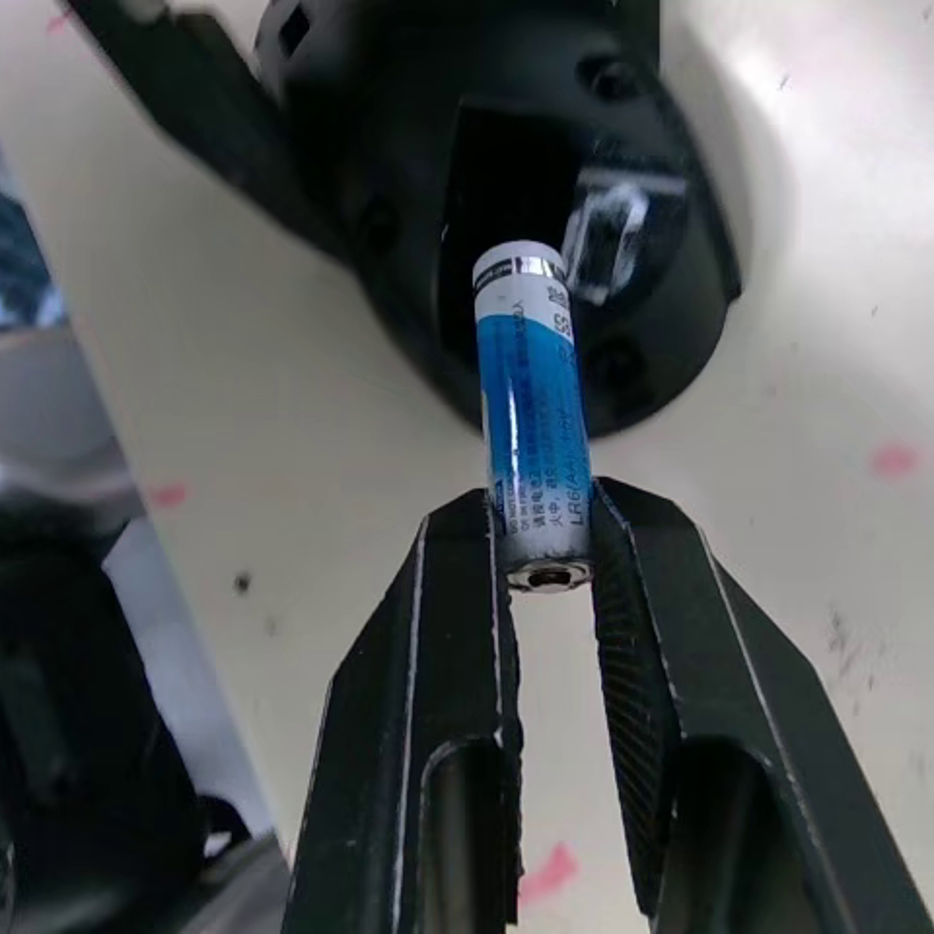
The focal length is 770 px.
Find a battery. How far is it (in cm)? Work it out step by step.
Location: (528, 359)
Opposite edges: (519, 241), (548, 590)
Span in the image = √((548 − 519)² + (590 − 241)²) = 350 px
Actual span ≈ 4.8 cm
Depth = focal length × actual span / span in the image = 770 × 4.8 / 350 = 10.6 cm
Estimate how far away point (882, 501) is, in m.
0.122
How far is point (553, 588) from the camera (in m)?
0.095
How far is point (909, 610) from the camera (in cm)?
11.9
